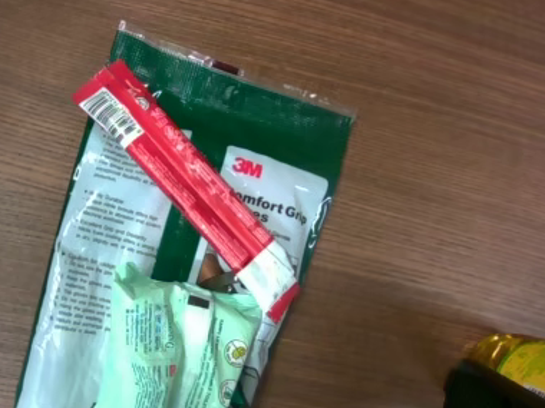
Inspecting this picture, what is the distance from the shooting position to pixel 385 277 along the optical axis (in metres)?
0.28

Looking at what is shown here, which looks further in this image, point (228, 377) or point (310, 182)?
point (310, 182)

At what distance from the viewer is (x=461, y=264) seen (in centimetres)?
29.7

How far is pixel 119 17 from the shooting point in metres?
0.25

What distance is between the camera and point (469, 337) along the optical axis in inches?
11.65

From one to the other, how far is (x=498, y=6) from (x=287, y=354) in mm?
250

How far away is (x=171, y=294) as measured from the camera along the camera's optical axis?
0.711ft

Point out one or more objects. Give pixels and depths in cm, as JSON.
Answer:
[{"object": "green packet", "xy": [174, 297], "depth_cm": 21.7}]

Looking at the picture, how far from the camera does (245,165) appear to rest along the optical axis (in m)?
0.25

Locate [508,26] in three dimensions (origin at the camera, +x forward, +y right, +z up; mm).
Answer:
(317, 144, 110)

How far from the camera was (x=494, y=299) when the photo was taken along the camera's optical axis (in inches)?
11.88

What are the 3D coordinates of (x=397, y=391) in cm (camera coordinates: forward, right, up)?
(28.2, 7.3, -11.1)

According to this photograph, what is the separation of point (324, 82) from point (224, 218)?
107 mm

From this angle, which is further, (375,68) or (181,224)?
(375,68)

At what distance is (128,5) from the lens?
0.831 feet

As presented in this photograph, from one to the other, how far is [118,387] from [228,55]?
186mm

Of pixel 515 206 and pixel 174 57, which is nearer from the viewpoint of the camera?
pixel 174 57

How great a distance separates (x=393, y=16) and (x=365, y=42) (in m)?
0.03
